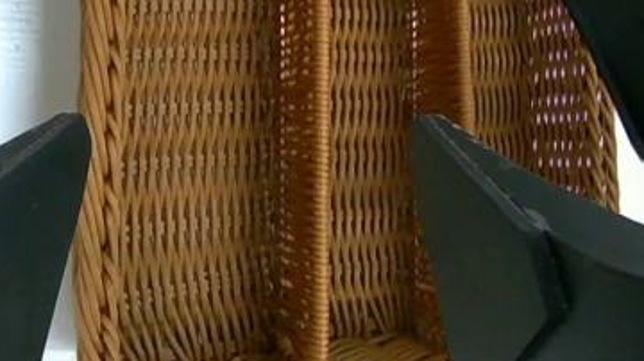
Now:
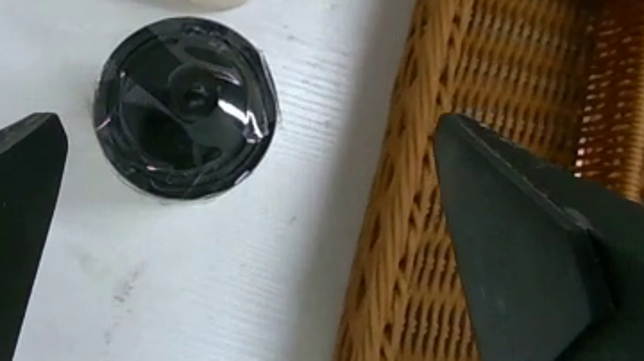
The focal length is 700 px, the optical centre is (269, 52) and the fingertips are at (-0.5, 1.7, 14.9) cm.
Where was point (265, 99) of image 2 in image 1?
out of view
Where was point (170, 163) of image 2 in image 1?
out of view
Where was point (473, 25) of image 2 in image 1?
out of view
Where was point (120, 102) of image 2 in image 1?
out of view
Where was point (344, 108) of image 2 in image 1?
[31, 28]
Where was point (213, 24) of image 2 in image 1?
out of view
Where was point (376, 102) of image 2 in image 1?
[66, 15]
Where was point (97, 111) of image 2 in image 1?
out of view
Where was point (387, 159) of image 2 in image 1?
[85, 73]
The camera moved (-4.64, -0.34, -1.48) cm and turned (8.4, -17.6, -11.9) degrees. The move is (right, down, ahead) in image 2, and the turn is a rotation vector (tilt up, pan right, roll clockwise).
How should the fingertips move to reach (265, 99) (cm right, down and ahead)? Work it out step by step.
Match in image 1: out of view, so can't triangulate
Depth by eye ≈ 23.8 cm
Right of the camera = (x - centre x) · depth / focal length = (265 - 269) · 23.8 / 700 = -0.1 cm
Down from the camera = (y - centre y) · depth / focal length = (99 - 52) · 23.8 / 700 = 1.6 cm
Offset = (right, down, depth) - fingertips = (-0.1, 1.6, 23.8) - (-0.5, 1.7, 14.9) = (0.4, -0.1, 8.9) cm
Would the fingertips close on that exact spot? no
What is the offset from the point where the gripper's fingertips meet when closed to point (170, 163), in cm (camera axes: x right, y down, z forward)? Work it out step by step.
Match in image 1: out of view, so can't triangulate
Depth by eye ≈ 22.5 cm
Right of the camera = (x - centre x) · depth / focal length = (170 - 269) · 22.5 / 700 = -3.2 cm
Down from the camera = (y - centre y) · depth / focal length = (163 - 52) · 22.5 / 700 = 3.6 cm
Offset = (right, down, depth) - fingertips = (-3.2, 3.6, 22.5) - (-0.5, 1.7, 14.9) = (-2.7, 1.9, 7.6) cm
Would the fingertips close on that exact spot? no
